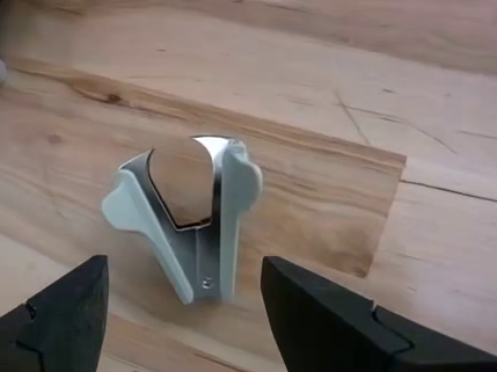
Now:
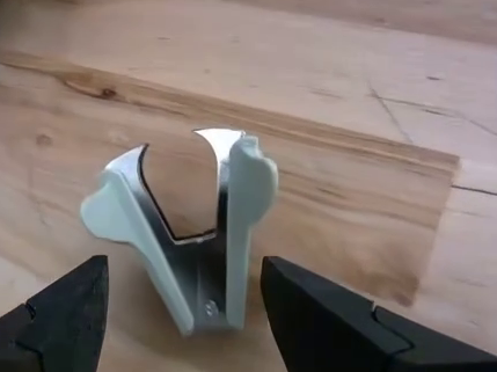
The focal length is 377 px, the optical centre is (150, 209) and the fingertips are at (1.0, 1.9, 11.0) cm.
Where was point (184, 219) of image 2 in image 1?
[183, 209]
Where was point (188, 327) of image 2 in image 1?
[188, 299]
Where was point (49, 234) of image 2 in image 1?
[65, 224]
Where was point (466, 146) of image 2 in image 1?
[411, 148]
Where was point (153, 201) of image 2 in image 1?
[158, 195]
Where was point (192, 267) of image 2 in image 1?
[192, 250]
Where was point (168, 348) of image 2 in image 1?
[169, 314]
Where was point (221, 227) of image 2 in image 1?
[216, 218]
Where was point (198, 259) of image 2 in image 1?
[197, 243]
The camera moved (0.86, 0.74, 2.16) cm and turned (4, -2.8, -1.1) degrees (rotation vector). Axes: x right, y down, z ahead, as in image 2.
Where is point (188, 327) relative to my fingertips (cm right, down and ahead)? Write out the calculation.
Same point in image 1: (188, 299)
Lens distortion: small
With the camera's turn undone = (188, 299) rotated by (-4, 2.8, 1.1) degrees = (206, 329)
Disparity in x = 206 - 188 = 18 px
Pixels from centre = 206 - 150 = 56 px
Depth = (focal length * move right - pixels from centre * move ahead) / disparity = (377 * 0.86 - 56 * 2.16) / 18 = (324.22 - 120.96) / 18 = 203.26 / 18 = 11.3 cm
Right of the camera = (x - centre x) * depth / focal length = (188 - 150) * 11.3 / 377 = 1.1 cm
Down from the camera = (y - centre y) * depth / focal length = (327 - 209) * 11.3 / 377 = 3.5 cm
Offset = (right, down, depth) - fingertips = (1.1, 3.5, 11.3) - (1.0, 1.9, 11.0) = (0.1, 1.6, 0.3) cm
Between the fingers? maybe
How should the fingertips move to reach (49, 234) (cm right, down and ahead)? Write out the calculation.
Same point in image 1: (65, 224)
Lens distortion: small
With the camera's turn undone = (65, 224) rotated by (-4, 2.8, 1.1) degrees = (83, 249)
Disparity in x = 83 - 49 = 34 px
Pixels from centre = 83 - 150 = -67 px
Depth = (focal length * move right - pixels from centre * move ahead) / disparity = (377 * 0.86 - (-67) * 2.16) / 34 = (324.22 - (-144.72)) / 34 = 468.94 / 34 = 13.8 cm
Right of the camera = (x - centre x) * depth / focal length = (49 - 150) * 13.8 / 377 = -3.7 cm
Down from the camera = (y - centre y) * depth / focal length = (234 - 209) * 13.8 / 377 = 0.9 cm
Offset = (right, down, depth) - fingertips = (-3.7, 0.9, 13.8) - (1.0, 1.9, 11.0) = (-4.7, -1.0, 2.8) cm
Between the fingers? no
